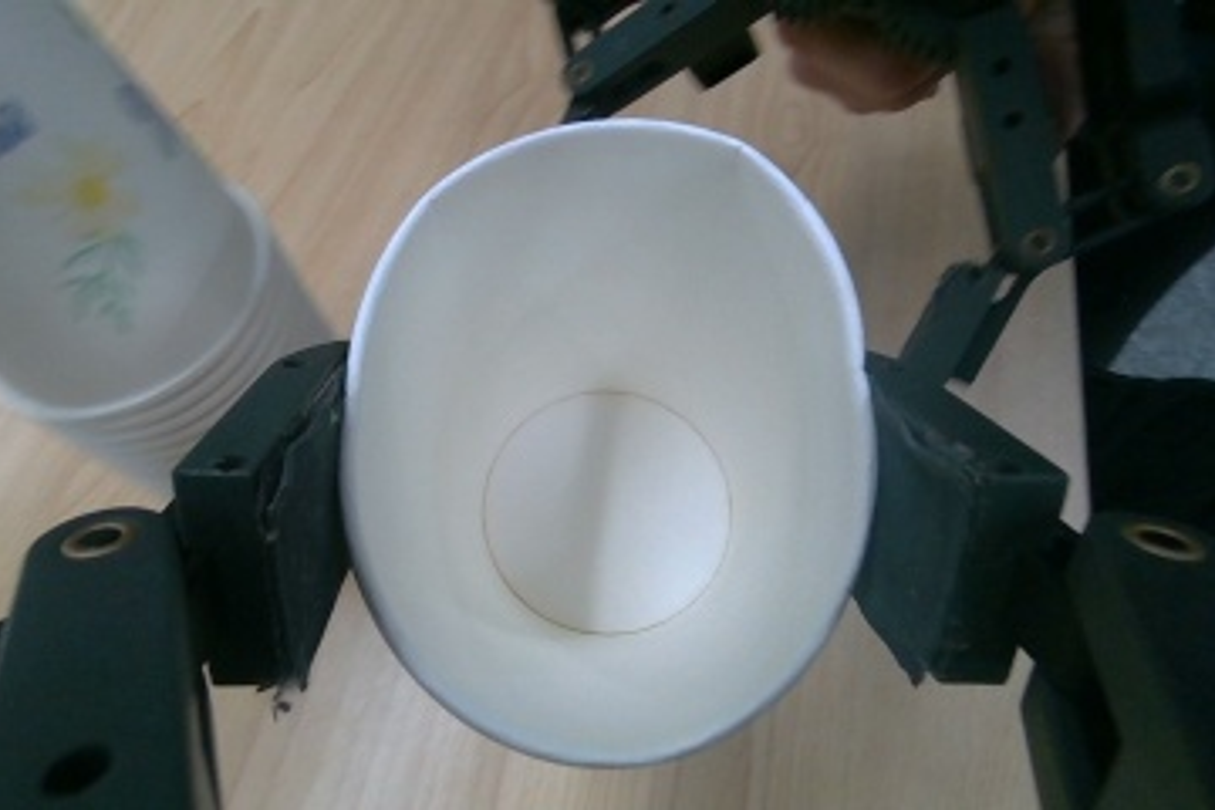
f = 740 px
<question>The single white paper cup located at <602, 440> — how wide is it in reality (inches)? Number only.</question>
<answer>2.6</answer>
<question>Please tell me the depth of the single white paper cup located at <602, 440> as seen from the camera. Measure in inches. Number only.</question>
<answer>5.4</answer>
